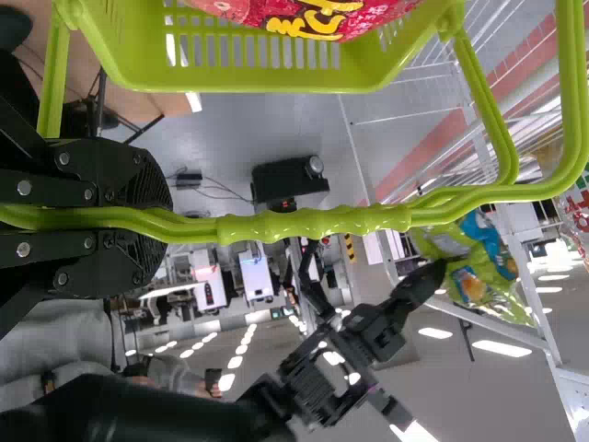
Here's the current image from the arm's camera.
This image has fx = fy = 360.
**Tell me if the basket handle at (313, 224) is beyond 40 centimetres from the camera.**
no

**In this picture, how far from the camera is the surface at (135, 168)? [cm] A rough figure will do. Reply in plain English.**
I'd say 18 centimetres.

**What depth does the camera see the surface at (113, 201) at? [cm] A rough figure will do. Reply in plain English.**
Around 16 centimetres.

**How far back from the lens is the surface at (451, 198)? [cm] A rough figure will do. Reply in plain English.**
Somewhere near 18 centimetres.

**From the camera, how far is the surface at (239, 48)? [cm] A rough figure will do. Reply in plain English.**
Approximately 37 centimetres.

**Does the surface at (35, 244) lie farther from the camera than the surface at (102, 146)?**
no

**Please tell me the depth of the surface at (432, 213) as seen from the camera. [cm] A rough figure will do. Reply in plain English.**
18 centimetres or so.

